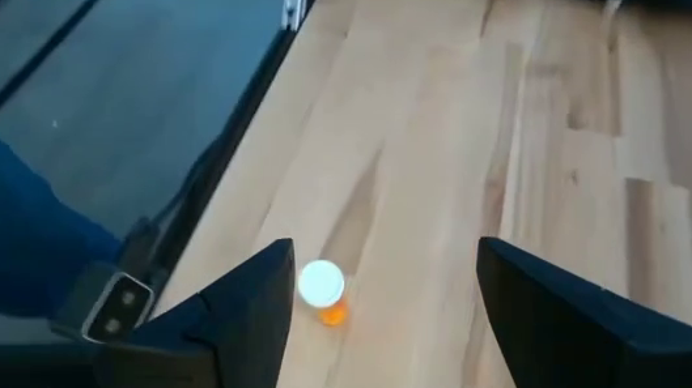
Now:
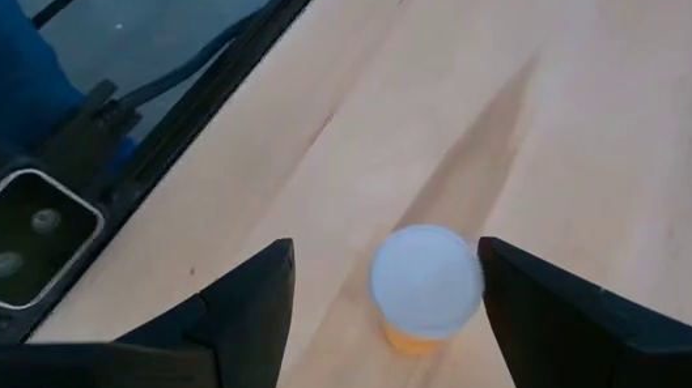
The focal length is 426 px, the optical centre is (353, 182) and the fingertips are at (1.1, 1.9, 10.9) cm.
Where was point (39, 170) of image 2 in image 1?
[124, 273]
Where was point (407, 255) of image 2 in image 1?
[313, 275]
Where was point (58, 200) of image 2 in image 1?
[132, 287]
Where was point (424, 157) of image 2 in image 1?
[325, 222]
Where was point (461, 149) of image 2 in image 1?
[344, 214]
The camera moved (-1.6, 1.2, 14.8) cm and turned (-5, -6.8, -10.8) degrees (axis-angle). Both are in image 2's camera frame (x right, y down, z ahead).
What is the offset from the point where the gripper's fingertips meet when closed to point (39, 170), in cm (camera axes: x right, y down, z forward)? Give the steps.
Match in image 1: (124, 273)
Lens distortion: small
With the camera's turn undone = (124, 273) rotated by (5, 6.8, 10.8) degrees = (179, 194)
Disparity in x = 179 - 39 = 140 px
Pixels from centre = 179 - 353 = -174 px
Depth = (focal length · move right - pixels from centre · move ahead) / disparity = (426 · (-1.6) - (-174) · 14.8) / 140 = (-681.6 - (-2575.2)) / 140 = 1893.6 / 140 = 13.5 cm
Right of the camera ≈ -10.1 cm
Down from the camera ≈ -0.4 cm
Offset = (right, down, depth) - fingertips = (-10.1, -0.4, 13.5) - (1.1, 1.9, 10.9) = (-11.2, -2.3, 2.6) cm
Between the fingers? no
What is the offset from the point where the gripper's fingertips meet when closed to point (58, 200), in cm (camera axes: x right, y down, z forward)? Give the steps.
Match in image 1: (132, 287)
Lens distortion: small
With the camera's turn undone = (132, 287) rotated by (5, 6.8, 10.8) degrees = (184, 208)
Disparity in x = 184 - 58 = 126 px
Pixels from centre = 184 - 353 = -169 px
Depth = (focal length · move right - pixels from centre · move ahead) / disparity = (426 · (-1.6) - (-169) · 14.8) / 126 = (-681.6 - (-2501.2)) / 126 = 1819.6 / 126 = 14.4 cm
Right of the camera = (x - centre x) · depth / focal length = (58 - 353) · 14.4 / 426 = -10.0 cm
Down from the camera = (y - centre y) · depth / focal length = (200 - 182) · 14.4 / 426 = 0.6 cm
Offset = (right, down, depth) - fingertips = (-10.0, 0.6, 14.4) - (1.1, 1.9, 10.9) = (-11.1, -1.3, 3.5) cm
Between the fingers? no
